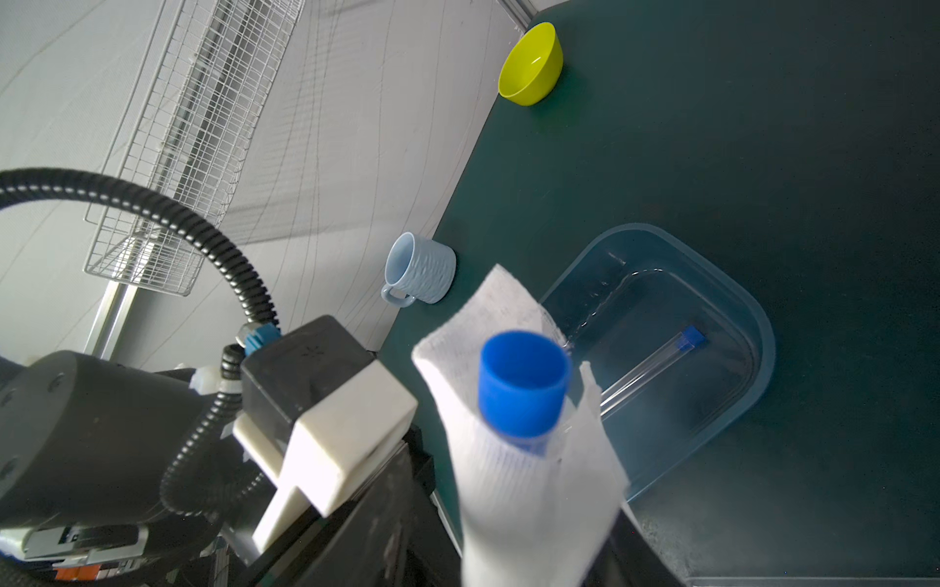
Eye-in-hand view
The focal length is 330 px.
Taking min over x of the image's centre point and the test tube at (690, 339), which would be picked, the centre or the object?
The centre

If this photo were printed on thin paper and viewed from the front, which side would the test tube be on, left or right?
Right

